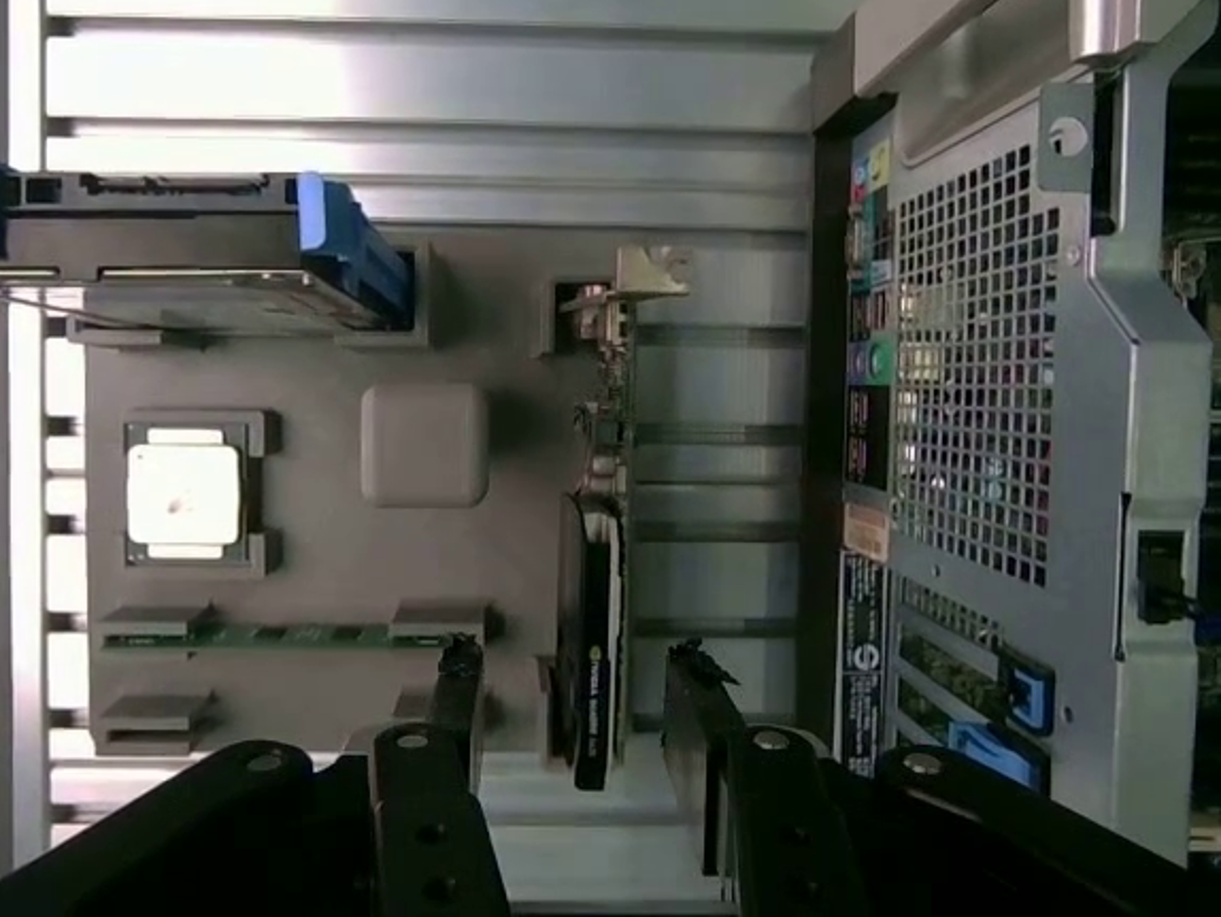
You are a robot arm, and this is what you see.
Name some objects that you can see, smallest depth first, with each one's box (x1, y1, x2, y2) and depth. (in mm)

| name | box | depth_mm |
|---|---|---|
| black graphics card | [555, 494, 623, 791] | 261 |
| green RAM stick | [104, 623, 451, 651] | 319 |

